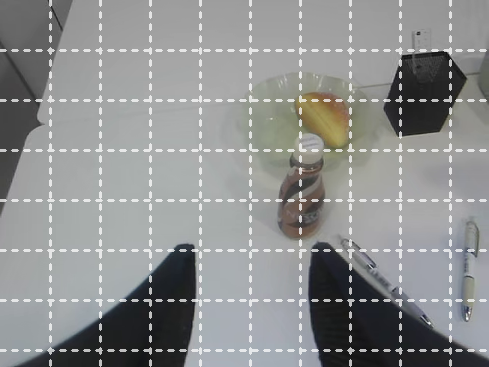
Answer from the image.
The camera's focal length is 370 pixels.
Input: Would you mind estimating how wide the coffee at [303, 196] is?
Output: about 1.9in
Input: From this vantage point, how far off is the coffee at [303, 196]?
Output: about 16.9in
